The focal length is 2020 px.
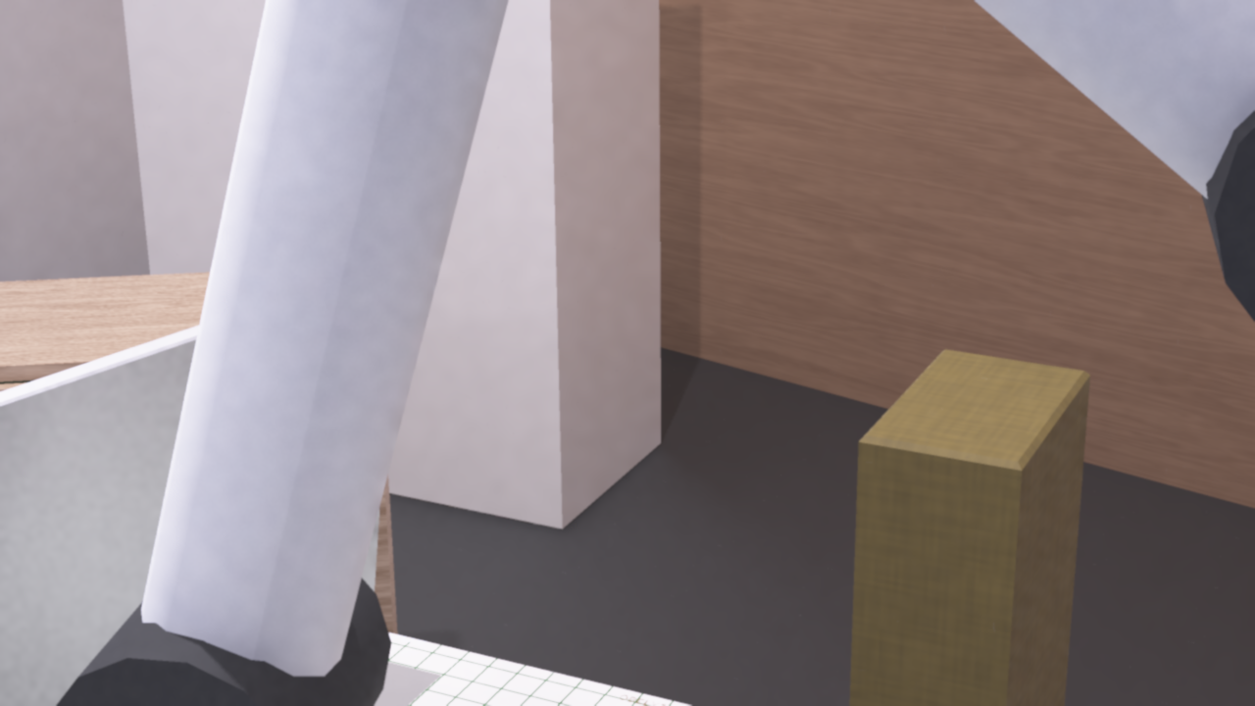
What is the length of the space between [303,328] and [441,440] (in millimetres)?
2343

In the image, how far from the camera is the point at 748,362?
341.1 cm

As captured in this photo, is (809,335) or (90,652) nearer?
(90,652)

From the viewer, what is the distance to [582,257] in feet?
9.125

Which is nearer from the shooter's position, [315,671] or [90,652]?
[315,671]

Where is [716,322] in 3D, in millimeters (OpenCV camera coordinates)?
(150, -52, 3429)

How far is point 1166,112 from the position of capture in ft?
1.688

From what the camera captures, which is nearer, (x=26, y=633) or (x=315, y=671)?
(x=315, y=671)

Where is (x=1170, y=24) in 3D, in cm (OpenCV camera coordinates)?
(13.4, -8.1, 50.0)

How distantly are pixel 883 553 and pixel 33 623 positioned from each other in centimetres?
73.0

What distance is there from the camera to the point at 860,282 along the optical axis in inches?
126.73

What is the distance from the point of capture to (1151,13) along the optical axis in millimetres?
499

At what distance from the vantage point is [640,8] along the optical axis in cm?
282.9

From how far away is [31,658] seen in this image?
0.768 meters

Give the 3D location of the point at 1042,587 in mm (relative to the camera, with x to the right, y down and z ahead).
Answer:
(292, 165, 1421)

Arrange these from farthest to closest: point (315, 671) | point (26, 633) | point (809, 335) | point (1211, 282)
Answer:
point (809, 335), point (1211, 282), point (26, 633), point (315, 671)

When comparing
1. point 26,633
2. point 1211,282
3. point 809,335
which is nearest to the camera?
point 26,633

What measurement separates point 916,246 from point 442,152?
103.51 inches

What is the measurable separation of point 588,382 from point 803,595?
442 mm

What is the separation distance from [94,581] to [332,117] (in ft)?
1.020

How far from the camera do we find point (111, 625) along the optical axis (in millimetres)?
794

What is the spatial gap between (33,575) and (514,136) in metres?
1.956

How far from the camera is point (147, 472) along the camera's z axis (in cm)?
77.7
